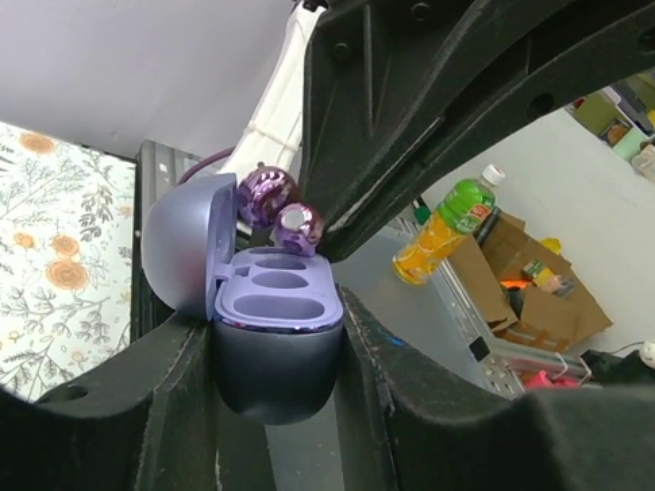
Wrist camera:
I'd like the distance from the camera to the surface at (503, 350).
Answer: 82.8 cm
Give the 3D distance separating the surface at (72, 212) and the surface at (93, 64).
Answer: 20.8 cm
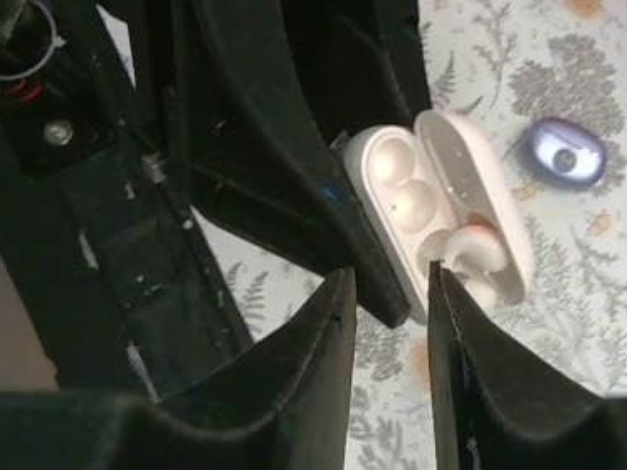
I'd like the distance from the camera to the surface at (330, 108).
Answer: 22.3 cm
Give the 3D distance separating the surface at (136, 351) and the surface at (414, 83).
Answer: 35.1 cm
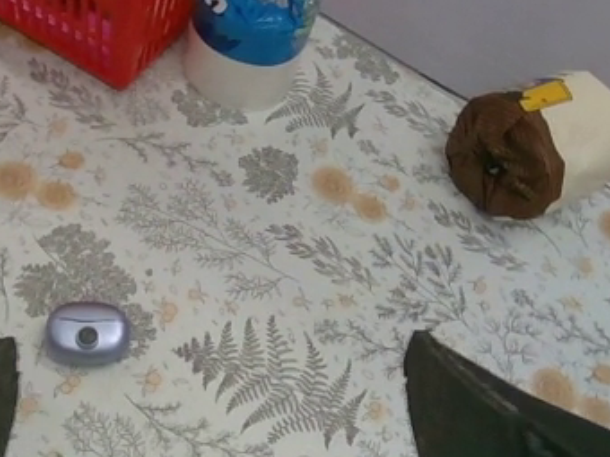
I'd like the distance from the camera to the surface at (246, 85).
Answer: 65.3 cm
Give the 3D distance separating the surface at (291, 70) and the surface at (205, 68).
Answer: 8.0 cm
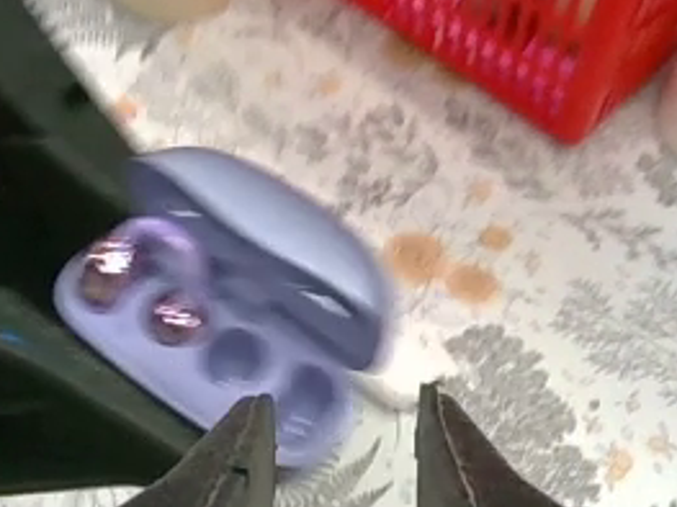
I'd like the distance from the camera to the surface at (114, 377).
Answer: 19.6 cm
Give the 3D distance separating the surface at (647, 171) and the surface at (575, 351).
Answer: 15.3 cm
